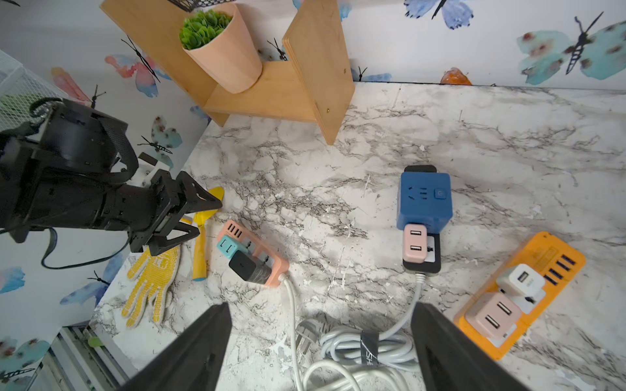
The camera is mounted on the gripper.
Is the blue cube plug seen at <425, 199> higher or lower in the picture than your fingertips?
In the picture, the blue cube plug seen at <425, 199> appears higher than the fingertips.
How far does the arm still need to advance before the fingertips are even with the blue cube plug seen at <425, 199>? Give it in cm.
I'd say 18 centimetres.
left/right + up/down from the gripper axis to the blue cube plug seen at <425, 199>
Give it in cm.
It's 14 centimetres right and 4 centimetres down.
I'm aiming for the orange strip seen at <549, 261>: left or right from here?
Right for the orange strip seen at <549, 261>.
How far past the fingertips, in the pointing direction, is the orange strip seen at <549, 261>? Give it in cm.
14 centimetres from the fingertips.
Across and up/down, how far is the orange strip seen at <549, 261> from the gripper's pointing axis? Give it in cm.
You'd move 28 centimetres right and 10 centimetres down.
